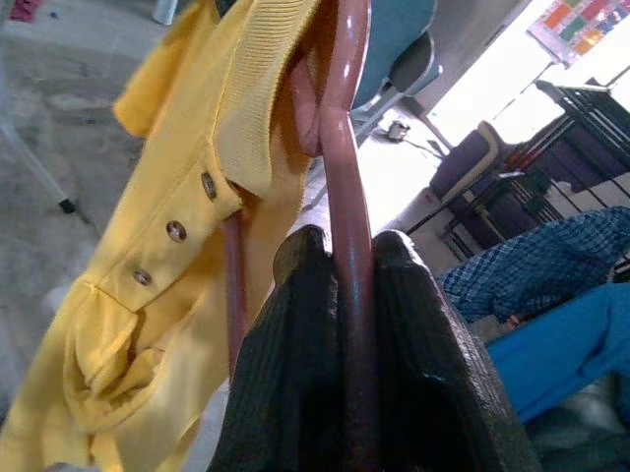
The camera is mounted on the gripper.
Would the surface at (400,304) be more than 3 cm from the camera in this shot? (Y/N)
Y

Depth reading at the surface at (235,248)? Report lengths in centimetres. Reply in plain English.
That's 13.3 cm.

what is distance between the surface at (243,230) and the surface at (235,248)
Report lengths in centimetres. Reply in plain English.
0.7 cm or so.

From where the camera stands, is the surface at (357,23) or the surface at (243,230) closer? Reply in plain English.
The surface at (357,23).

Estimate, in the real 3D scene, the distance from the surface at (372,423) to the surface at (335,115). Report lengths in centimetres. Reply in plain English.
It comes to 6.2 cm.

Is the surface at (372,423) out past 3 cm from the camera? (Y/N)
Y

